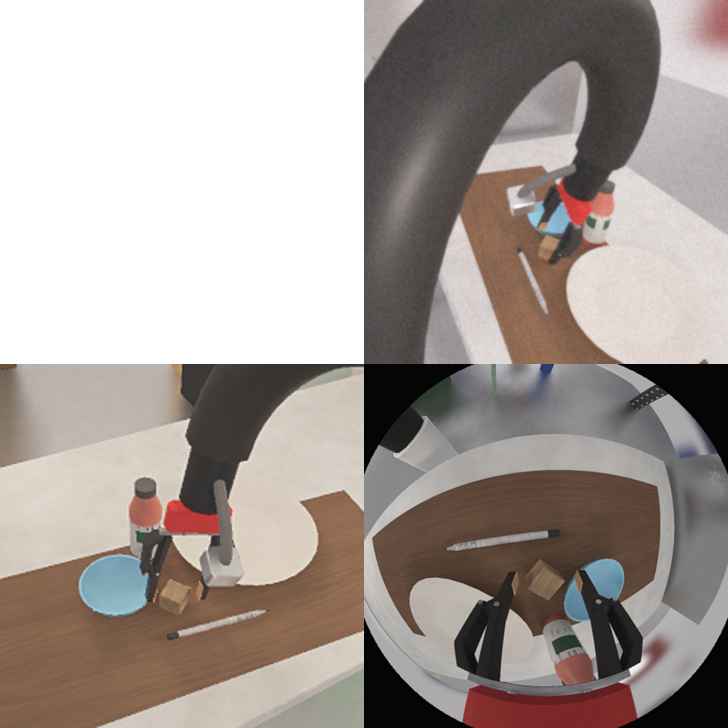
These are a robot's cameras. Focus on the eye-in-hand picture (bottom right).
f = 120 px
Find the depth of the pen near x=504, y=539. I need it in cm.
13.0 centimetres
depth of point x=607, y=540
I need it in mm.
173 millimetres
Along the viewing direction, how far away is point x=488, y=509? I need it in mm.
127 millimetres
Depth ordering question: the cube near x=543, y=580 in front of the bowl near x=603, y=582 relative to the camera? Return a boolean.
True
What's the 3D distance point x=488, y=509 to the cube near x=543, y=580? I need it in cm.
10.2 centimetres
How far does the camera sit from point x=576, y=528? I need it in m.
0.157 metres
